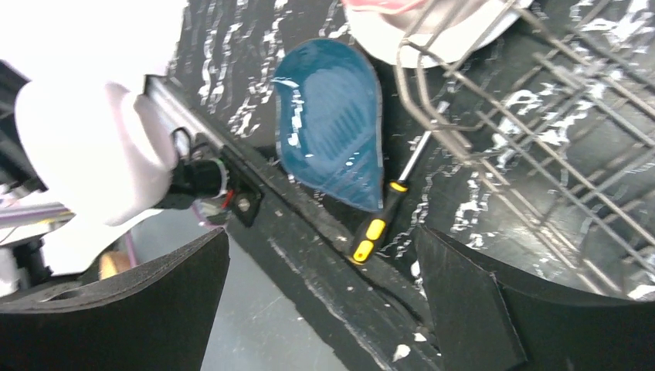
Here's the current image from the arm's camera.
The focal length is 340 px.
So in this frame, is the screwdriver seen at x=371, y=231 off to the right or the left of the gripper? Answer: right
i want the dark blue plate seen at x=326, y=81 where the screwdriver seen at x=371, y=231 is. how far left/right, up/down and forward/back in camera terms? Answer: 0.048 m right, then 0.165 m down, then 0.026 m back
